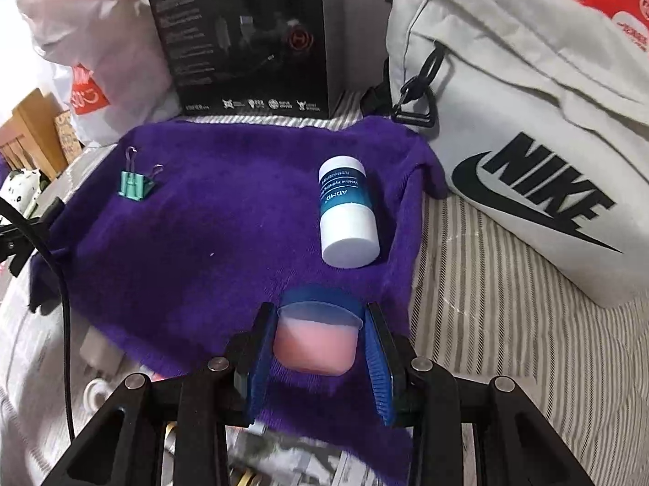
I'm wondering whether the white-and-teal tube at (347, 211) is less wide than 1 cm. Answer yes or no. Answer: No
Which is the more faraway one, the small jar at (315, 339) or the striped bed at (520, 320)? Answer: The striped bed is further.
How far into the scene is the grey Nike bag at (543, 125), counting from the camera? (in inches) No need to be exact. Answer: About 5 in.
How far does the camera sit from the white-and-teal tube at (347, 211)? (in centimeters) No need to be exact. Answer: That's 17 cm.
